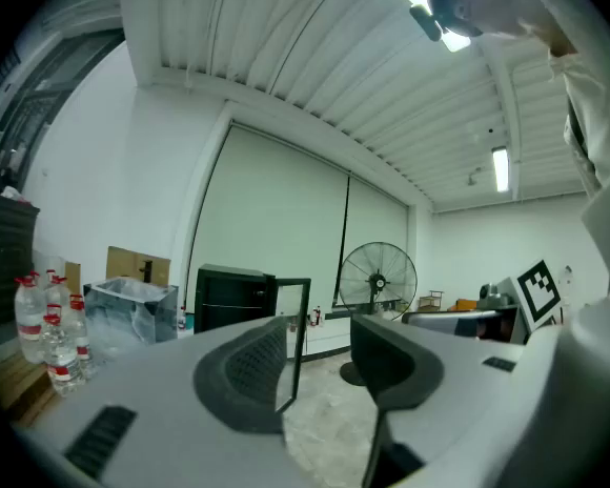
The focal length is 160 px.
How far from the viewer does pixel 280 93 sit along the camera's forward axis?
1377mm

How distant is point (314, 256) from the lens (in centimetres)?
191.5

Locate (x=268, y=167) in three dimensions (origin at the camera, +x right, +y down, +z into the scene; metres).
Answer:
(-0.420, -0.860, 1.679)

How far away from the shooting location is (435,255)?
3.093 meters

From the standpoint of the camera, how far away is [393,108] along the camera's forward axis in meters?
1.292

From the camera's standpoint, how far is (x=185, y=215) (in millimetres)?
1142

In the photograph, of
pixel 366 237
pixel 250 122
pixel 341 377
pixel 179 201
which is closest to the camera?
pixel 179 201

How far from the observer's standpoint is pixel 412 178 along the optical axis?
249.1 centimetres

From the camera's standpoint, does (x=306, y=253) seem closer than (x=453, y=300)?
Yes

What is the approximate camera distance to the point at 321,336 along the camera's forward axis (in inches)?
67.40

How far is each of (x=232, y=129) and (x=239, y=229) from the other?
1.149 m

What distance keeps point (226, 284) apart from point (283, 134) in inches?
70.09

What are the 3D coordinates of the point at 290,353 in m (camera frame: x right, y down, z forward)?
(-0.109, 0.773, 0.996)

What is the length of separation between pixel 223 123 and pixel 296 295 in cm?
172.2

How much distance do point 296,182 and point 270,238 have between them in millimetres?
735

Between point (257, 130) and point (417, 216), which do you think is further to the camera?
point (417, 216)

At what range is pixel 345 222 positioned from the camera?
7.049 ft

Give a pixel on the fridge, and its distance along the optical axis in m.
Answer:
[234, 300], 0.769 m
